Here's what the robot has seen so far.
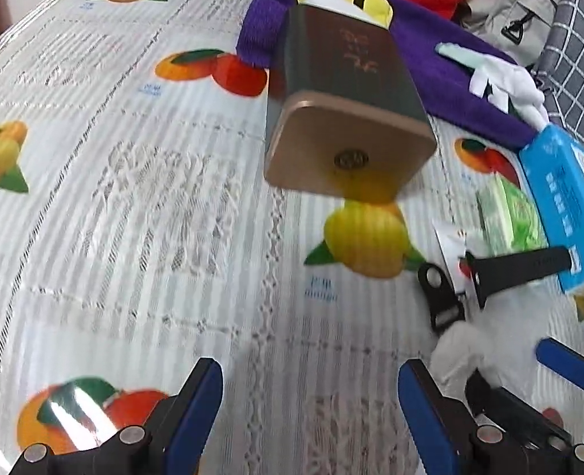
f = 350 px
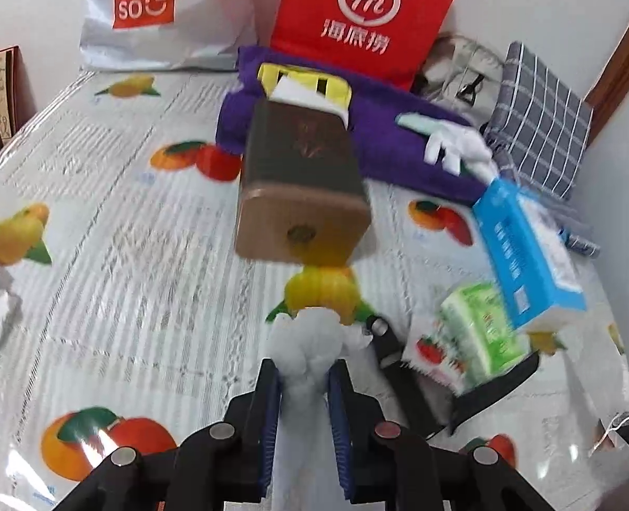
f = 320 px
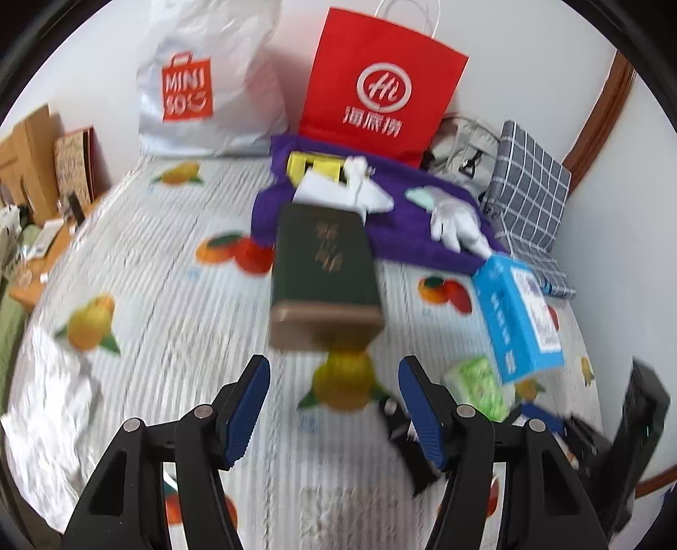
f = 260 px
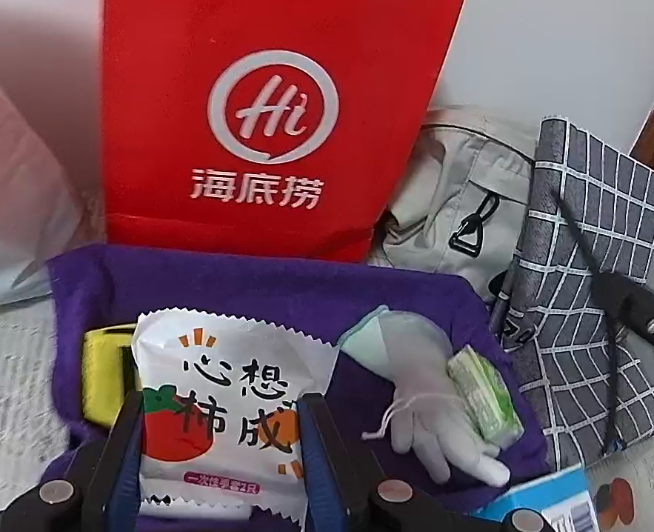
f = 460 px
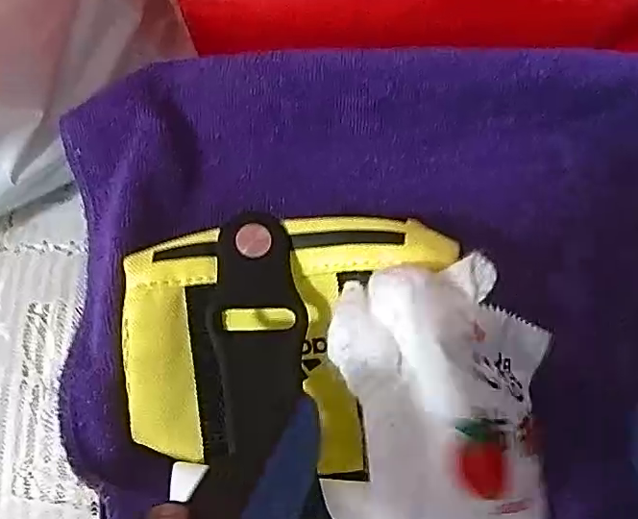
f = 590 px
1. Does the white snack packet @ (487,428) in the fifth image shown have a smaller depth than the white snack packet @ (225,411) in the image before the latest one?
no
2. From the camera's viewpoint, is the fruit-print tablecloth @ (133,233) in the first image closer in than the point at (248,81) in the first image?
yes
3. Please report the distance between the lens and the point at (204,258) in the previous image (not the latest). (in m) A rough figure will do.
0.34 m
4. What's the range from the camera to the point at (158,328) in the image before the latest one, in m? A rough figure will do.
0.12 m
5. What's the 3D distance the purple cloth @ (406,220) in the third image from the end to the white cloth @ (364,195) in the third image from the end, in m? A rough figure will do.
0.10 m
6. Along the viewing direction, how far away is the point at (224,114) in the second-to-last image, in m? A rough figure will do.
0.28 m
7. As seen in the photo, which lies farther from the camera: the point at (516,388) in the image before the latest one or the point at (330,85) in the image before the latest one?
the point at (516,388) in the image before the latest one
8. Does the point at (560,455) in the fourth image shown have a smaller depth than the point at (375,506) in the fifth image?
no
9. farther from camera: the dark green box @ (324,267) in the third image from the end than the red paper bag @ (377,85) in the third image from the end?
no
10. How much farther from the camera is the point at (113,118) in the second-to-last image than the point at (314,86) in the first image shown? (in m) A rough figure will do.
0.11 m
